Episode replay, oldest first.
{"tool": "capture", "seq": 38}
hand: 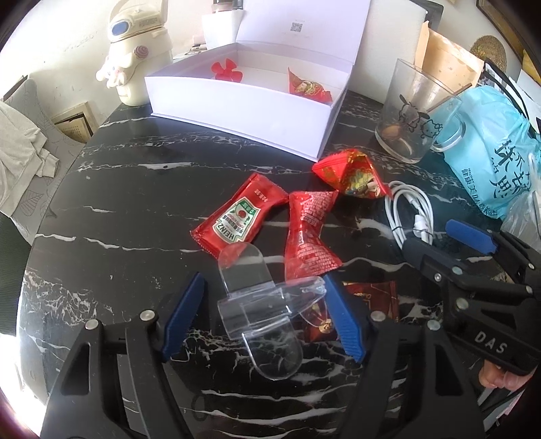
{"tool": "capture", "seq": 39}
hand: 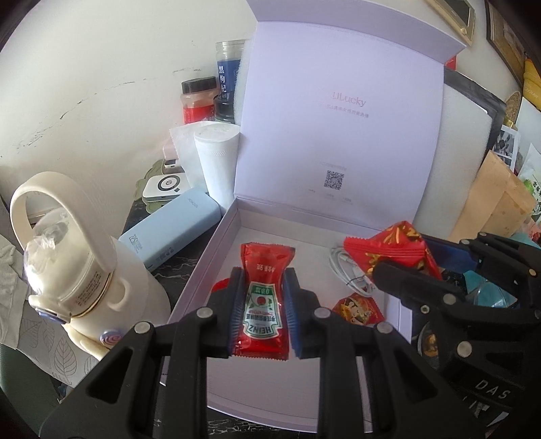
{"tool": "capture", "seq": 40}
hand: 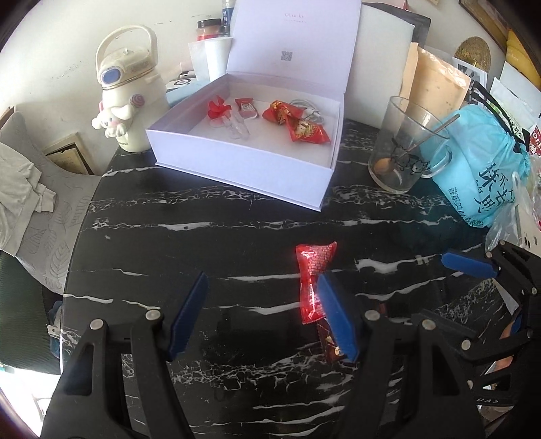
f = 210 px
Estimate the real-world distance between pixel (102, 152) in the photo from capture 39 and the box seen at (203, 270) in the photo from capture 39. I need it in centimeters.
40.7 cm

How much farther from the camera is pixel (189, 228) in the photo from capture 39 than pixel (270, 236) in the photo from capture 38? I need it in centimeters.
11.7 cm

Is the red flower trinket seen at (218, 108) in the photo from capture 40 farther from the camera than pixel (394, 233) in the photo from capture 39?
Yes

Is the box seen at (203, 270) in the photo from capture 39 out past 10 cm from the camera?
Yes

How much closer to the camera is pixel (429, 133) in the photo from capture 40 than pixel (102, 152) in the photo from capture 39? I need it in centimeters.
21.2 cm

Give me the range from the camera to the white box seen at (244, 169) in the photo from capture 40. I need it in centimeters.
21.0 cm

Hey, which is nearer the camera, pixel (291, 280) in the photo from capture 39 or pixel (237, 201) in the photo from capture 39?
Pixel (291, 280) in the photo from capture 39

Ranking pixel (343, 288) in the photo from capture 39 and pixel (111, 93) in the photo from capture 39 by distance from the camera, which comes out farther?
Pixel (111, 93) in the photo from capture 39

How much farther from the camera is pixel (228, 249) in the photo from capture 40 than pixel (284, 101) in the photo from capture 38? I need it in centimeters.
4.1 cm

